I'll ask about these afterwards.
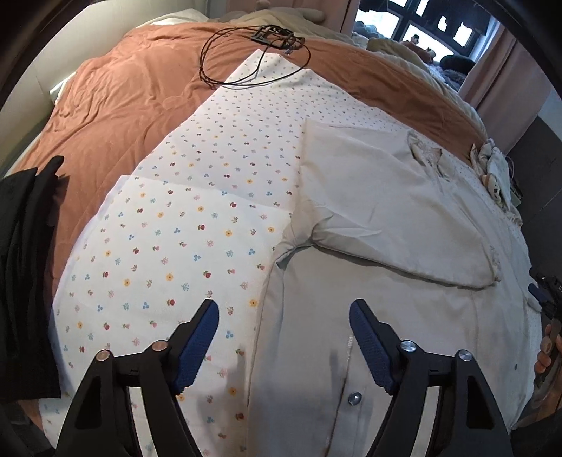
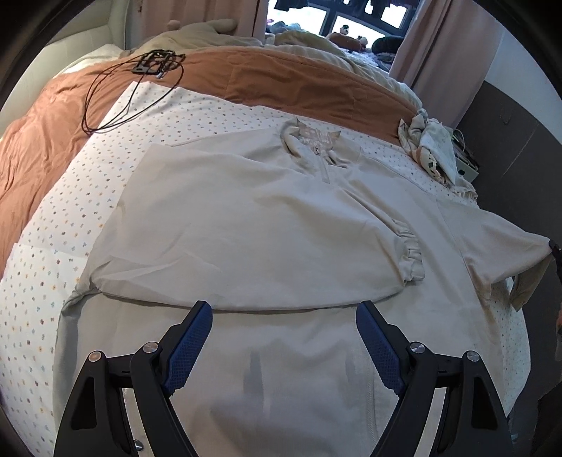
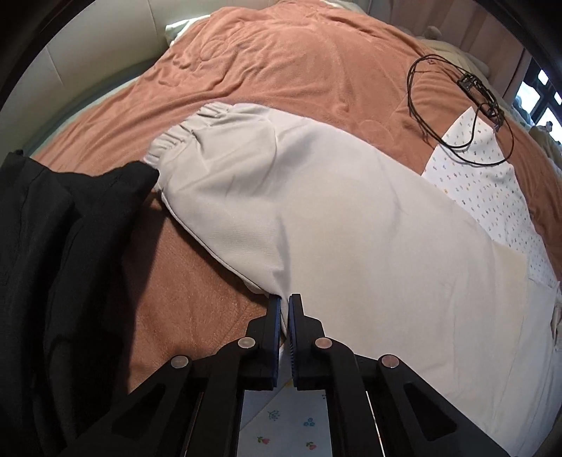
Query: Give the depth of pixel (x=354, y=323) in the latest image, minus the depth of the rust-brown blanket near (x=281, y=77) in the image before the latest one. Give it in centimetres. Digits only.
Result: -36.9
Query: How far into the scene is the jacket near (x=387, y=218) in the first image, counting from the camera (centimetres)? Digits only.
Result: 28.9
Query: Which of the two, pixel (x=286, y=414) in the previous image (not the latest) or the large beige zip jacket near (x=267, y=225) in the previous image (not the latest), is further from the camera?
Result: large beige zip jacket near (x=267, y=225) in the previous image (not the latest)
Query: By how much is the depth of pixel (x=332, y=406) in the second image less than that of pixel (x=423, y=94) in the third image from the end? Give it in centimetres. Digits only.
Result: 33.2
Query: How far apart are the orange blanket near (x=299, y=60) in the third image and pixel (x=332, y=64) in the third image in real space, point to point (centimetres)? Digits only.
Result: 5.2
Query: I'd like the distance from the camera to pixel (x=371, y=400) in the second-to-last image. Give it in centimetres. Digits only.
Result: 17.6
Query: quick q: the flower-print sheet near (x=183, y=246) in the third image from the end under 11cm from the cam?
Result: no
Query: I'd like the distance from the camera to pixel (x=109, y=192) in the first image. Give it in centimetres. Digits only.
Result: 22.2
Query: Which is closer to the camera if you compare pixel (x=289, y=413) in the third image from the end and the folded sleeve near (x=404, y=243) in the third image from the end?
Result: pixel (x=289, y=413) in the third image from the end
